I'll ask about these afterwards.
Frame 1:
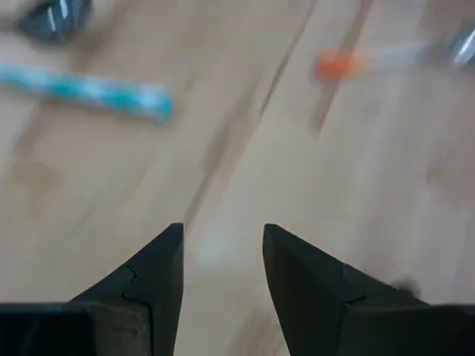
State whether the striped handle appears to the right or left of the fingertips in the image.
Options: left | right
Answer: left
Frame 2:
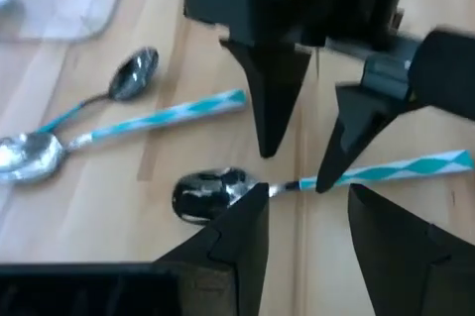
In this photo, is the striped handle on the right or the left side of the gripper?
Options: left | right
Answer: right
